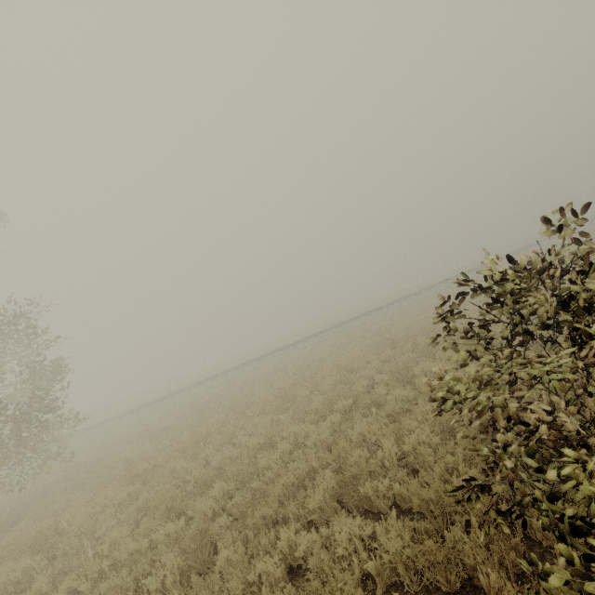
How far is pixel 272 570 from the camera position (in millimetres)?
3730

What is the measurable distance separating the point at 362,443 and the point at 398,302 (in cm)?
2363

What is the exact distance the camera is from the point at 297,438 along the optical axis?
7.53 metres

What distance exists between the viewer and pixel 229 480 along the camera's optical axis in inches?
271

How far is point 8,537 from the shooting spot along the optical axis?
803 cm

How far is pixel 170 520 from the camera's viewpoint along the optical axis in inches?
228

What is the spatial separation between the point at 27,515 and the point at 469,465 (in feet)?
43.9

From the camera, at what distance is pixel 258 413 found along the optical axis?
1115cm

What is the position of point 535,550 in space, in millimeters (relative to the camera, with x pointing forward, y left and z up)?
(3131, -2500, -2666)

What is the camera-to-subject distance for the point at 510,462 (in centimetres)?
238

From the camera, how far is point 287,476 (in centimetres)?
536

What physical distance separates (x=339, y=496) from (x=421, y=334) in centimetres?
956

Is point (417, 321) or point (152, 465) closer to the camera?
point (152, 465)

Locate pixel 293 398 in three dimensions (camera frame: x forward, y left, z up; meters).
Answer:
(10.83, 0.15, -3.67)

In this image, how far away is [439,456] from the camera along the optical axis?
15.1ft

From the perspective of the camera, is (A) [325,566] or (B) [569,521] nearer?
(B) [569,521]

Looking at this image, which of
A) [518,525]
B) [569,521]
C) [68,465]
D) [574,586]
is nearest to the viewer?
[569,521]

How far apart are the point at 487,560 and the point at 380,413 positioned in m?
4.27

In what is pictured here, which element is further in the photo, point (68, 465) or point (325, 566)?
point (68, 465)

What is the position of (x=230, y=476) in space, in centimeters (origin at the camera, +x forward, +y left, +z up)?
(651, 148, -392)

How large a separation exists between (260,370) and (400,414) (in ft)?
50.7

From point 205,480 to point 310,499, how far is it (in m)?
3.94

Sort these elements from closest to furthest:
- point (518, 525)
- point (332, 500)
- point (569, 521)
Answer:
1. point (569, 521)
2. point (518, 525)
3. point (332, 500)
